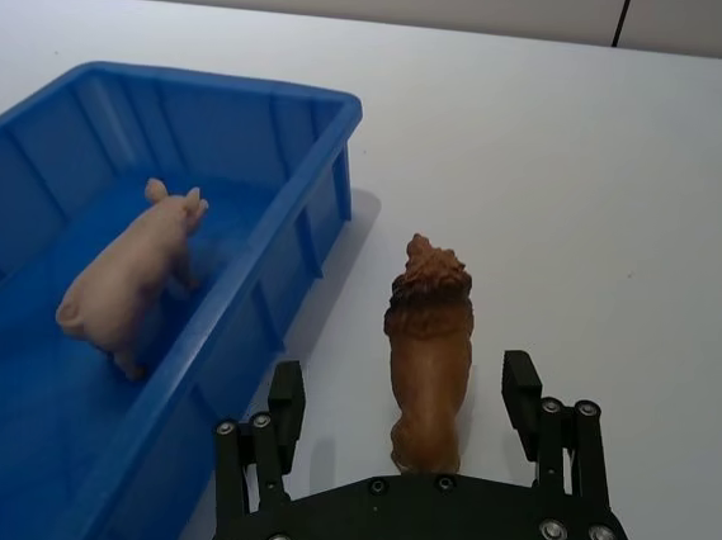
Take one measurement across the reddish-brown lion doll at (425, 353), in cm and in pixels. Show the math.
True span ≈ 3.0 cm
Edges: (390, 353), (471, 353)
Apparent span = 471 − 390 = 81 px
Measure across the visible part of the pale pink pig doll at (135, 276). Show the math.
True span ≈ 8.1 cm
Edges: (96, 346), (182, 194)
Apparent span = √((182 − 96)² + (346 − 194)²) = 175 px
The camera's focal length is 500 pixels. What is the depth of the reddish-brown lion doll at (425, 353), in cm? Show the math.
Distance from the camera = focal length × true span / apparent span = 500 × 3.0 / 81 = 18.5 cm
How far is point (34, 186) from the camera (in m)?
0.270
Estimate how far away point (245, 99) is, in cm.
27.5
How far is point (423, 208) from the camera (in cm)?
31.1
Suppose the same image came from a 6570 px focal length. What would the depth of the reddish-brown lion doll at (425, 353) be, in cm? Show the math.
Distance from the camera = focal length × true span / apparent span = 6570 × 3.0 / 81 = 243.3 cm
